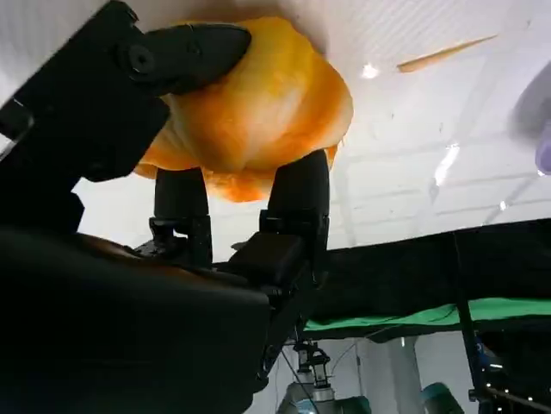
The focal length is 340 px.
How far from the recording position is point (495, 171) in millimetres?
290

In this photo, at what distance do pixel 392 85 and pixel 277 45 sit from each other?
0.09m

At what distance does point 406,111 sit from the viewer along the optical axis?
0.20 metres

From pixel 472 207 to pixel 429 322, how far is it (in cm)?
53.6

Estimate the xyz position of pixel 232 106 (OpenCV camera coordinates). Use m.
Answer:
(-0.012, -0.029, 0.095)

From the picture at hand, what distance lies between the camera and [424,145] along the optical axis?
0.24 m

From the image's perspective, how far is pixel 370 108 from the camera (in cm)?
19.4

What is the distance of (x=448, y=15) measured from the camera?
0.454ft

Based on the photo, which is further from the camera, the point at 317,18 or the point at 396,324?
the point at 396,324

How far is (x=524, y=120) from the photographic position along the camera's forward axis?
0.706 ft

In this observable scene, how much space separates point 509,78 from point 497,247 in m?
0.73

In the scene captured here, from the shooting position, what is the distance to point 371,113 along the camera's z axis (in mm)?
199

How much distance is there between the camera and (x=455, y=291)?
0.75 metres

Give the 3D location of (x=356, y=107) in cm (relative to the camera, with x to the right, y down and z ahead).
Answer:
(4.6, -5.9, 19.3)

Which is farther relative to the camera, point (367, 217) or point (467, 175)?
point (367, 217)

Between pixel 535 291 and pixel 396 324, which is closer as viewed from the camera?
pixel 535 291

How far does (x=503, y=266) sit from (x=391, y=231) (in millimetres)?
478

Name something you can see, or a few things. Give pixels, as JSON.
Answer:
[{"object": "bread", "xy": [258, 112]}]
